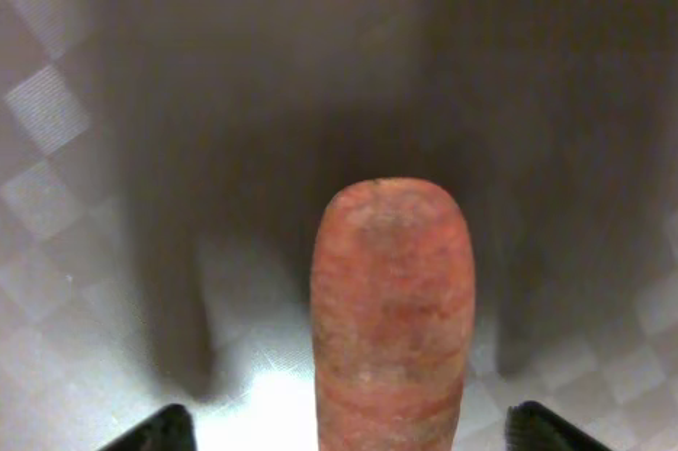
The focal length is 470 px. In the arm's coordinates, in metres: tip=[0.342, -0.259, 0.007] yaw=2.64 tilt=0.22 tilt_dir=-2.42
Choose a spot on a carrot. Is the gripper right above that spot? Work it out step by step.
Carrot: pixel (391, 348)
Spot straight below the gripper: (343, 429)
Gap right in the picture ≈ 0.006 m
Gap up in the picture ≈ 0.025 m
Picture right, in the arm's axes = (cos(yaw), sin(yaw)) = (cos(2.64), sin(2.64)) = (-0.877, 0.481)
Picture up, in the arm's axes = (-sin(yaw), cos(yaw)) = (-0.481, -0.877)
Move = gap right × picture right + gap up × picture up = 0.006 × (-0.877, 0.481) + 0.025 × (-0.481, -0.877) = (-0.017, -0.019) m
Target = tip + move = (0.342, -0.259) + (-0.017, -0.019) = (0.325, -0.278) m
Distance to move = √((-0.017)² + (-0.019)²) = 0.025 m
Lined up (within 0.02 m)? 0.025 ≥ 0.02, so no
